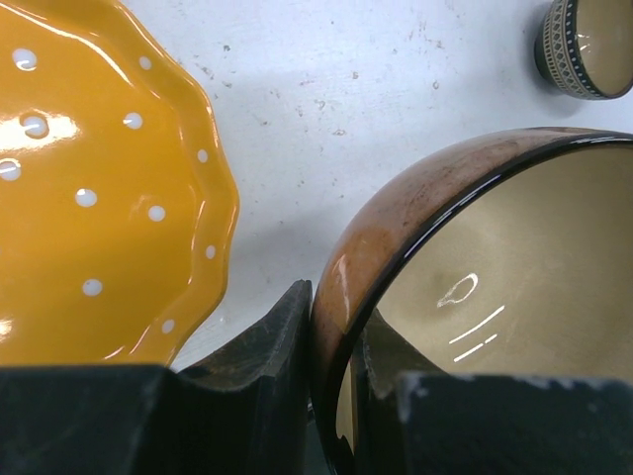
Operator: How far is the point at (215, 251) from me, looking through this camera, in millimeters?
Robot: Somewhere near 219 millimeters.
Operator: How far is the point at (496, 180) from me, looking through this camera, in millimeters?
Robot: Somewhere near 86 millimeters.
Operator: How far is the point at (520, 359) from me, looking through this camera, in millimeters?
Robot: Somewhere near 165 millimeters.
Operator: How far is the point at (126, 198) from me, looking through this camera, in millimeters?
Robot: Somewhere near 206 millimeters.
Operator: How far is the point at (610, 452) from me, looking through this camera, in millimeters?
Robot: Somewhere near 28 millimeters.
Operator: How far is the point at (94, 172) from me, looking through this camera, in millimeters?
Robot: Somewhere near 199 millimeters.
